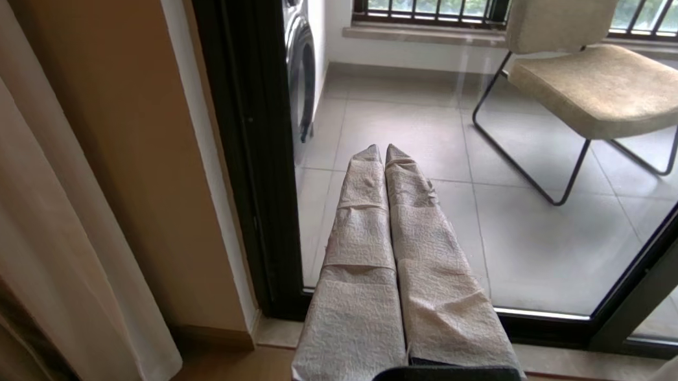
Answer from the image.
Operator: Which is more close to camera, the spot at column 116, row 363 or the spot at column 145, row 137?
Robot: The spot at column 145, row 137
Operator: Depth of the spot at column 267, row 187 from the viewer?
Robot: 1.010m
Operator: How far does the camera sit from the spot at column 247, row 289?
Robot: 1.172m
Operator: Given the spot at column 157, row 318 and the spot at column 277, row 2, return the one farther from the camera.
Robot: The spot at column 157, row 318
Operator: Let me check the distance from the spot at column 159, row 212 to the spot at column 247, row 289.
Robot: 0.378m
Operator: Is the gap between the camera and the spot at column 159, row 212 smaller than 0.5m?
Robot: No
